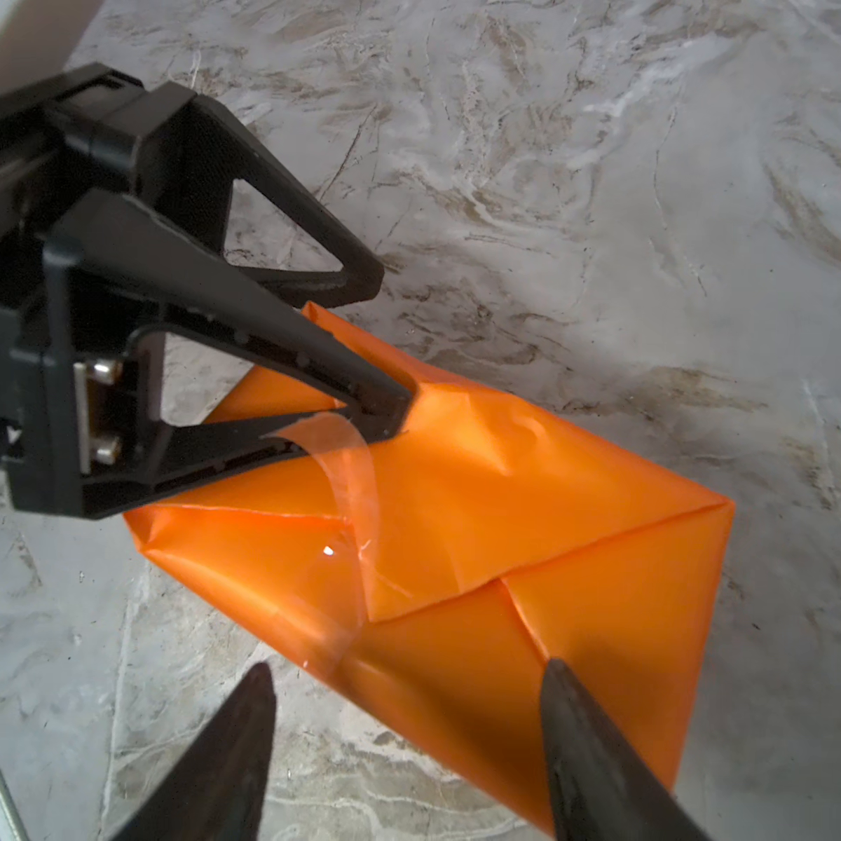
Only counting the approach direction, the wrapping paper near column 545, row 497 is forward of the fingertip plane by 3 cm.
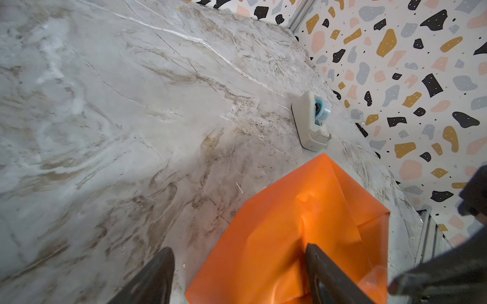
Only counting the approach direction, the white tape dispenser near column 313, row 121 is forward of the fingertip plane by 28 cm.
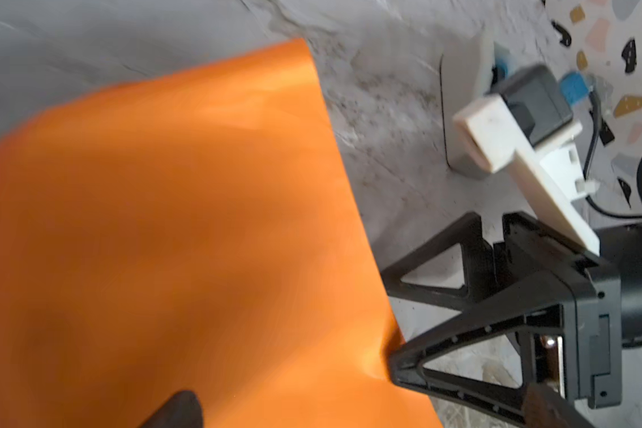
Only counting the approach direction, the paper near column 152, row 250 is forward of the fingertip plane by 5 cm.
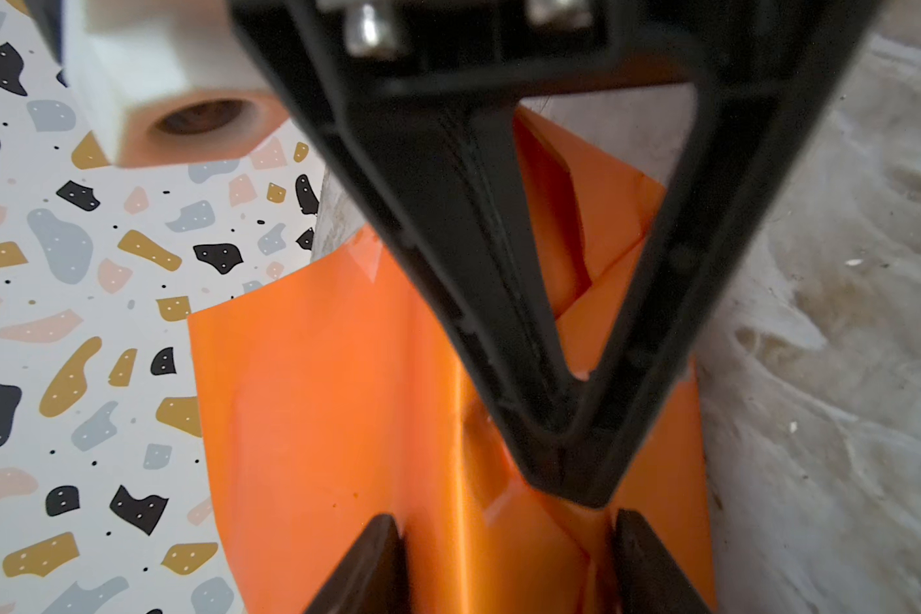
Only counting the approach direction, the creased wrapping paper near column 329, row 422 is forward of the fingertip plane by 3 cm.
